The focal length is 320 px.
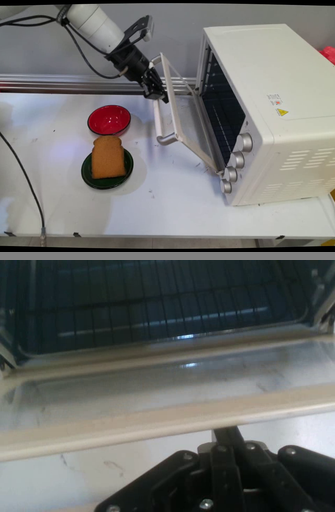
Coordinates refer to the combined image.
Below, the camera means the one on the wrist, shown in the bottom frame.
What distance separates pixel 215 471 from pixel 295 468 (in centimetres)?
4.0

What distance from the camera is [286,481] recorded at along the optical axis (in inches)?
4.14

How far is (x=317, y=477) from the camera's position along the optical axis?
0.414ft

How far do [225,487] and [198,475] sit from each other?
0.027 m

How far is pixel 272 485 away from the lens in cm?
10.4

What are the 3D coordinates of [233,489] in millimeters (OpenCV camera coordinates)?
(21, 33, 102)

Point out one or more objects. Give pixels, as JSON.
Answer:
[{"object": "dark wire rack", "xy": [157, 307]}]

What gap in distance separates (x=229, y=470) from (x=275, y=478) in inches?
0.61

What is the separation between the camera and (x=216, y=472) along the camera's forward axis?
0.369ft

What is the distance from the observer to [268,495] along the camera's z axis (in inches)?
4.21

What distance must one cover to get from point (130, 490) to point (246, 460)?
4.8cm

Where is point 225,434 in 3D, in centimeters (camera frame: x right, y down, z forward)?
(2.9, 2.4, 15.8)

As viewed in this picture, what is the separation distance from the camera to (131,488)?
0.111m

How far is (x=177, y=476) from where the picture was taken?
122mm

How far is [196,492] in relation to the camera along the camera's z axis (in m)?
0.132
